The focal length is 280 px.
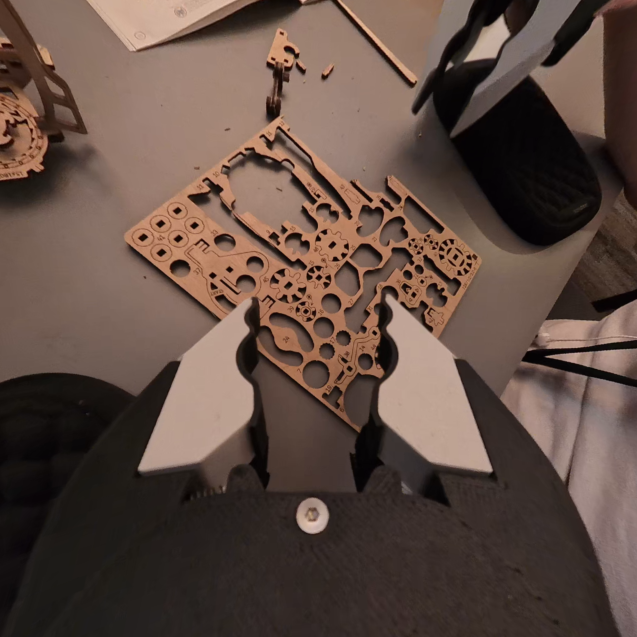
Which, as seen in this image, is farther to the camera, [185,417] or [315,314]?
[315,314]

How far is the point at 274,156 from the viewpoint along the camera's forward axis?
0.609 feet

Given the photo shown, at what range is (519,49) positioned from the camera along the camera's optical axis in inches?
6.80

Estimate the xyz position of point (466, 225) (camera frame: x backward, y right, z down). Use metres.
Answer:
(-0.228, 0.121, -0.076)

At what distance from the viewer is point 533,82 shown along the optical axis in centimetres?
27.1

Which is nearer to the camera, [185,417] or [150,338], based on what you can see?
[185,417]

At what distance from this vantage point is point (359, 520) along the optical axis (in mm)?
49

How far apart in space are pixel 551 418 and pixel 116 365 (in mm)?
287

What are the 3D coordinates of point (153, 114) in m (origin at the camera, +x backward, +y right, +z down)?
(-0.176, -0.103, -0.127)

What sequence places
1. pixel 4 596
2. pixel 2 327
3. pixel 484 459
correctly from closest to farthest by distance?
pixel 484 459 → pixel 4 596 → pixel 2 327

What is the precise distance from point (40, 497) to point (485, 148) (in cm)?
34.7

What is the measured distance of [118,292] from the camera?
0.146 meters

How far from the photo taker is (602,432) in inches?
7.20

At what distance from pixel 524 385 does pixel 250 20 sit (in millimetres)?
360

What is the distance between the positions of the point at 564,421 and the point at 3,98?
386 mm

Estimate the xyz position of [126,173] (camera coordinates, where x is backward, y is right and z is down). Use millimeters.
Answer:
(-162, -111, -83)

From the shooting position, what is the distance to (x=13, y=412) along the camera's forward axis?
0.110 m

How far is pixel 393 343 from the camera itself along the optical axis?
98mm

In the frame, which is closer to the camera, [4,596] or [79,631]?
[79,631]

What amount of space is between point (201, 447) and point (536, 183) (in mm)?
308

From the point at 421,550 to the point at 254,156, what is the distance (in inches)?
8.43

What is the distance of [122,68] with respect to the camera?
0.178 metres

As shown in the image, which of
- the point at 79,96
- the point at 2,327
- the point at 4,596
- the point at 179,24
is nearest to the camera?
the point at 4,596
